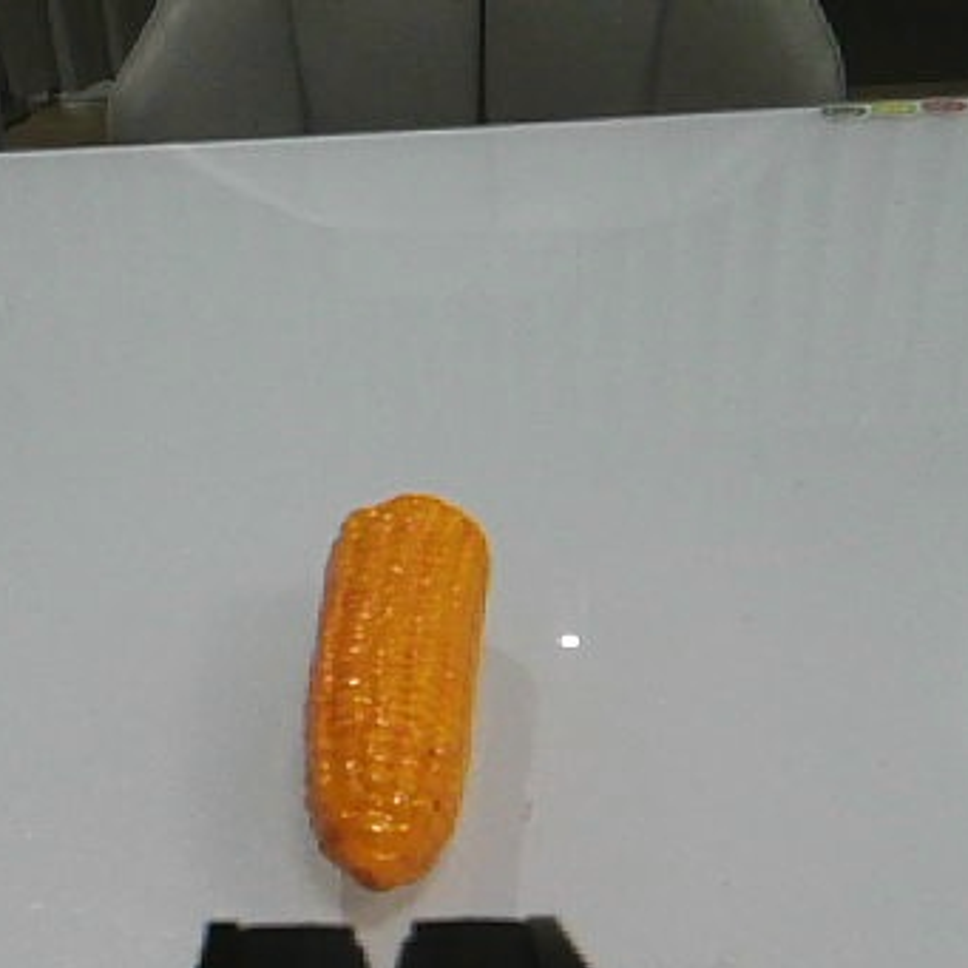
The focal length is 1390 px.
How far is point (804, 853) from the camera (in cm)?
33.3
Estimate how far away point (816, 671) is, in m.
0.39
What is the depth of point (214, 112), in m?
0.94
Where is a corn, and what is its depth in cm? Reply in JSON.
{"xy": [393, 679], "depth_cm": 33.4}
